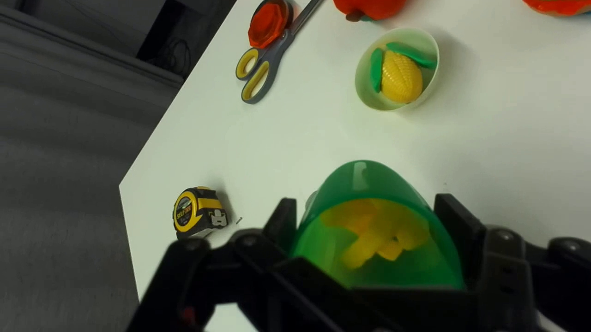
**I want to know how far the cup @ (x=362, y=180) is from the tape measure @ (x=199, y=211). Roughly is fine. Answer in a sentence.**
The 3D distance between the cup and the tape measure comes to 34 cm.

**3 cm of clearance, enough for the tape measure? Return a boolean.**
False

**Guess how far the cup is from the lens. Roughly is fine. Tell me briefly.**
The cup sits 16 cm from the camera.

